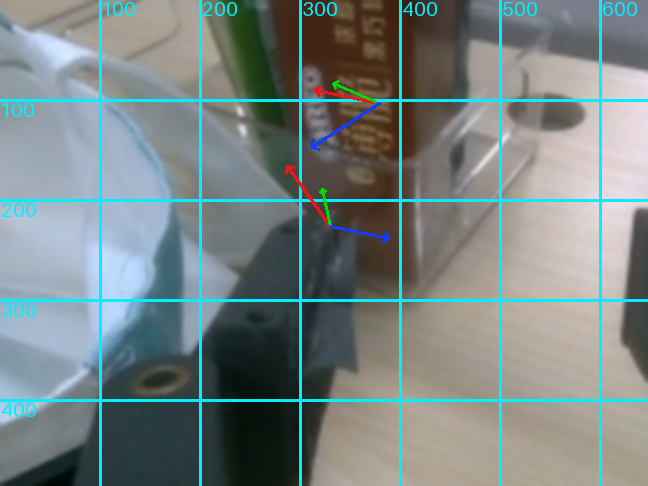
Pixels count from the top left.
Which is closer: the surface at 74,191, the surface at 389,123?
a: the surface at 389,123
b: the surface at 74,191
a
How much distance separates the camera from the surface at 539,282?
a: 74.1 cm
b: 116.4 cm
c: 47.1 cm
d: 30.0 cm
d
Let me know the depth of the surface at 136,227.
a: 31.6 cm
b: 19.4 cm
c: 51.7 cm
b
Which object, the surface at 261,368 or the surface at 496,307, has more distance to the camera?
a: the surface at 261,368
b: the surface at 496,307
b
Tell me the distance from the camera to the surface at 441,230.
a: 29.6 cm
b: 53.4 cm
a
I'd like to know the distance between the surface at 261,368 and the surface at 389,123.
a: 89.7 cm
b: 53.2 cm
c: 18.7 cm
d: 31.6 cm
c
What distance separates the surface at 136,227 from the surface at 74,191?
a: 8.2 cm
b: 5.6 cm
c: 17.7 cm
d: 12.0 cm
d
